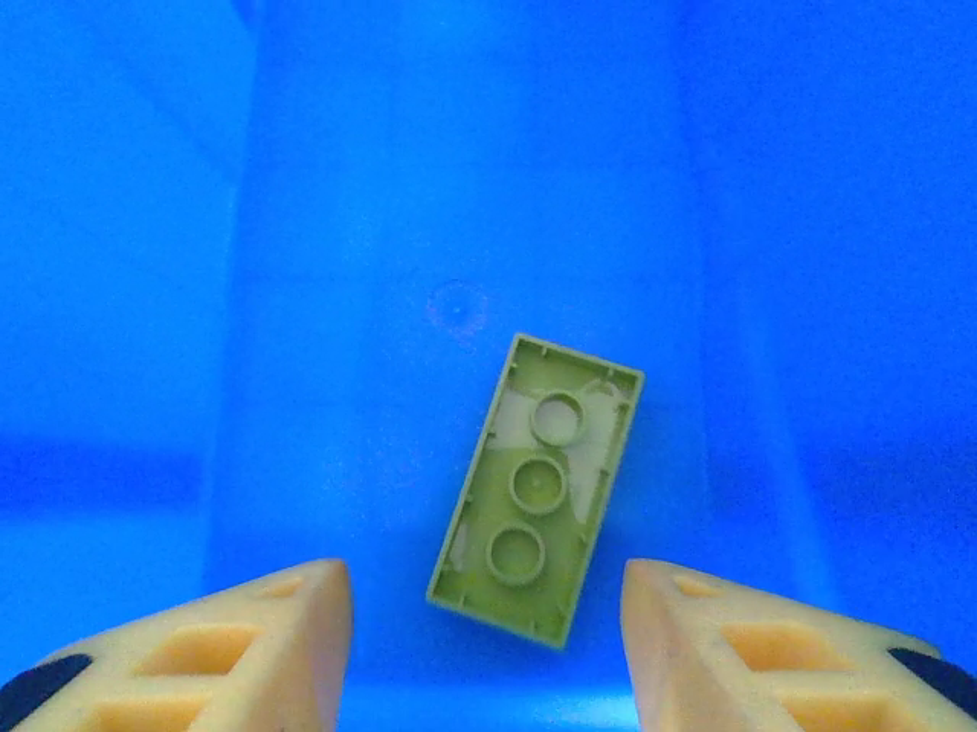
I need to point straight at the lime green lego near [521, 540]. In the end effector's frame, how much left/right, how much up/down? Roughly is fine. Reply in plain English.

Go 1 centimeter right and 2 centimeters down.

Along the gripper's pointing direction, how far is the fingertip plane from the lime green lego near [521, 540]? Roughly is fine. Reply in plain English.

Approximately 4 centimeters.

